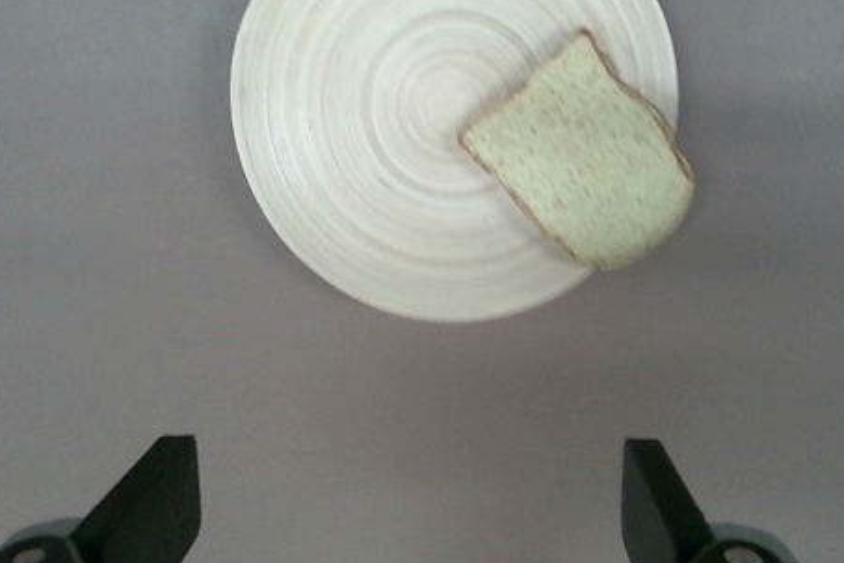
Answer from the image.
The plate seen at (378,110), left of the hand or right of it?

left

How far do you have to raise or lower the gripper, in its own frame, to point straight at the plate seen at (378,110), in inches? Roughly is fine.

up 4

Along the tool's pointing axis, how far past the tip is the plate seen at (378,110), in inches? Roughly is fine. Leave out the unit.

14

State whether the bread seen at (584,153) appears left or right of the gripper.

right

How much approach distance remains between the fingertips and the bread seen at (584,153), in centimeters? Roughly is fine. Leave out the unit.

33

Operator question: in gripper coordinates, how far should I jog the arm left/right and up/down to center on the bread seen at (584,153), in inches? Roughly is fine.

right 4, up 3

